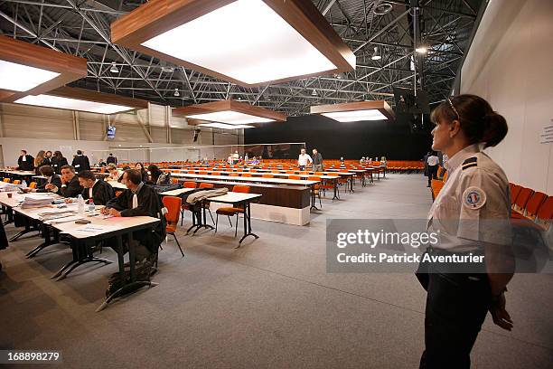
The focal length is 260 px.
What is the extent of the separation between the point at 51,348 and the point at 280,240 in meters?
3.14

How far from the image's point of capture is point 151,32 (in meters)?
3.29

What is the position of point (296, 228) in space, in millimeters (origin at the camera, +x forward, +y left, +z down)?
(5227, -415, 895)

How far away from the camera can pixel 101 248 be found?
402 centimetres

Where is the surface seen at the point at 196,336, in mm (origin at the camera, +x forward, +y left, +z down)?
(2154, 673, 1282)

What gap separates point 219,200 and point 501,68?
253 inches

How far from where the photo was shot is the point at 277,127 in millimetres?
23906

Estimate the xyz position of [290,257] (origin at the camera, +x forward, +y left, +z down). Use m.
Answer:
(3.80, -0.21, 1.08)

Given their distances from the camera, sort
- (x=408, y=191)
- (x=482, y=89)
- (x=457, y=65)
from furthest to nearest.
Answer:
(x=457, y=65)
(x=408, y=191)
(x=482, y=89)

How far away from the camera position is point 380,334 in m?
2.16

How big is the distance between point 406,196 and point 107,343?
344 inches

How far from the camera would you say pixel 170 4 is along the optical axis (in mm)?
2826

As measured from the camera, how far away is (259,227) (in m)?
5.32

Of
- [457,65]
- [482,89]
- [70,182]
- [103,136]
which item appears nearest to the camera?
[70,182]

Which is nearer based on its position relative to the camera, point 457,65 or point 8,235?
point 8,235

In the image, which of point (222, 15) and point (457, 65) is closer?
point (222, 15)

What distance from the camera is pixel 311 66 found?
4891mm

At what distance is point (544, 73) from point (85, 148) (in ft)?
65.5

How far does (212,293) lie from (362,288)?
168 cm

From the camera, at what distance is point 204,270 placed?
337cm

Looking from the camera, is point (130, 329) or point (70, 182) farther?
point (70, 182)

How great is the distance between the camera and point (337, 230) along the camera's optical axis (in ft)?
16.8

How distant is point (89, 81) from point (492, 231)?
775 inches
